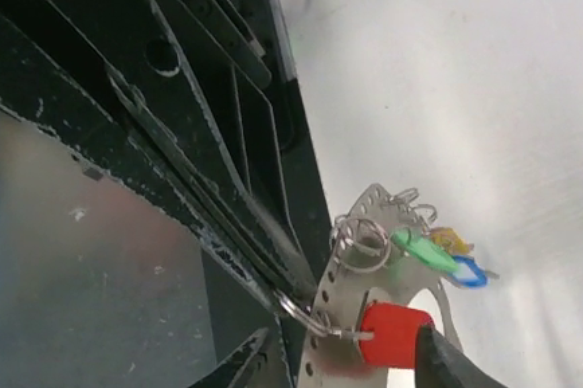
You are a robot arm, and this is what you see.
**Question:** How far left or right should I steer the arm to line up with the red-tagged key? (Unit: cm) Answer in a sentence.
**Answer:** It's 1.4 centimetres right.

